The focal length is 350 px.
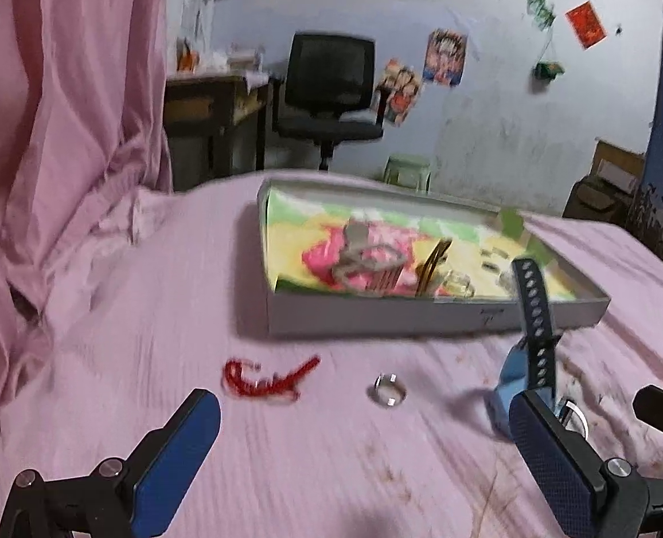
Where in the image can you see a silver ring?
(389, 390)

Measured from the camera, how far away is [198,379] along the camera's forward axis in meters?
0.184

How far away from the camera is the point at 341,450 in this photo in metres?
0.153

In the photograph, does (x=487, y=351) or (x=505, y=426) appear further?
(x=487, y=351)

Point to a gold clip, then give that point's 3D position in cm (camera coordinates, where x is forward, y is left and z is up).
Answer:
(431, 267), at (28.9, -8.4, 0.2)

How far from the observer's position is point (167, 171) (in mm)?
910

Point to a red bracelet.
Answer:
[268,386]

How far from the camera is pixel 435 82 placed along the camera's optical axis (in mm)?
1898

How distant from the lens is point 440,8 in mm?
1642

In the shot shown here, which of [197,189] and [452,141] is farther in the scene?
[452,141]

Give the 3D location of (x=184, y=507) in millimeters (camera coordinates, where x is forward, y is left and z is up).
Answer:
(113, 64, -97)

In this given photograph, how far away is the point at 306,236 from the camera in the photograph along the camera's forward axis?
35.5 centimetres

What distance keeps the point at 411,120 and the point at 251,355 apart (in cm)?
212.5

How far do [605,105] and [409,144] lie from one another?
1.696 metres

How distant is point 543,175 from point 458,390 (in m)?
2.625

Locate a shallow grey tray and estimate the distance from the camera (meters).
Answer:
[428, 318], 0.239 meters

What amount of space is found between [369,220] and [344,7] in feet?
6.234

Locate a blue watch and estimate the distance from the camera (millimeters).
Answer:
[529,353], 166 millimeters

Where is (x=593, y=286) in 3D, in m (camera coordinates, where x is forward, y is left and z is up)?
(0.316, -0.292, -0.014)

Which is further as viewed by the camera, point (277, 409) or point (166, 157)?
point (166, 157)

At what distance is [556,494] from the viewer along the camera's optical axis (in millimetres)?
61

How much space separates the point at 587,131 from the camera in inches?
80.04
